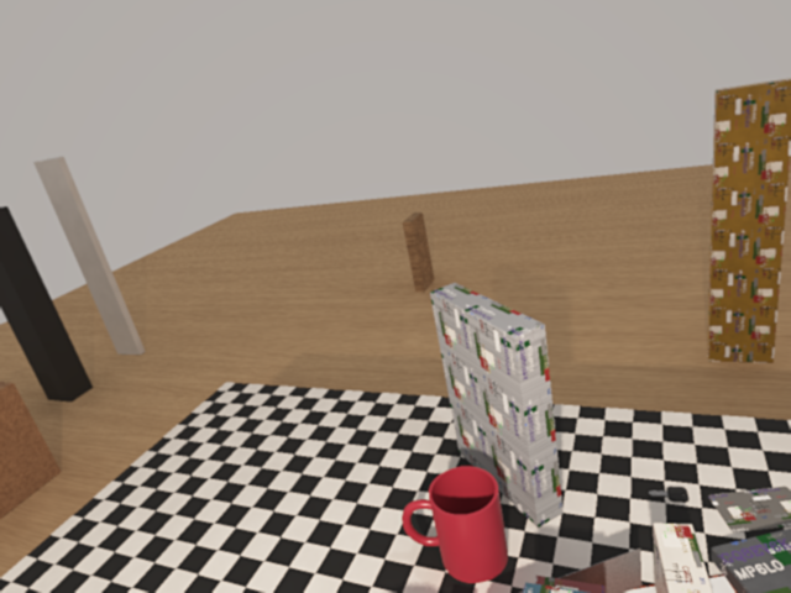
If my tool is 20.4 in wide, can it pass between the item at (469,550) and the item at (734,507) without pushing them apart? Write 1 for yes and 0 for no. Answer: 0
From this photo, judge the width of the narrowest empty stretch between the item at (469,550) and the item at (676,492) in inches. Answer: 7.2 in
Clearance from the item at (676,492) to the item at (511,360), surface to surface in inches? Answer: 4.1 in
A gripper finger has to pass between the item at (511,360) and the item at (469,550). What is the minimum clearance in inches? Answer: 1.7 in
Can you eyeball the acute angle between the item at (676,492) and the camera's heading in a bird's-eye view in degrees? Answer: 70 deg
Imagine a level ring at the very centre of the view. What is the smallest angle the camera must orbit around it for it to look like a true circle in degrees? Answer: 68 deg
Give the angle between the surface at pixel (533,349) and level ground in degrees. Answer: 90 deg
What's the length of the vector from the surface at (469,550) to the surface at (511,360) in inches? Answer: 7.9 in
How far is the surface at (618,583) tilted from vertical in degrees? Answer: 0 deg
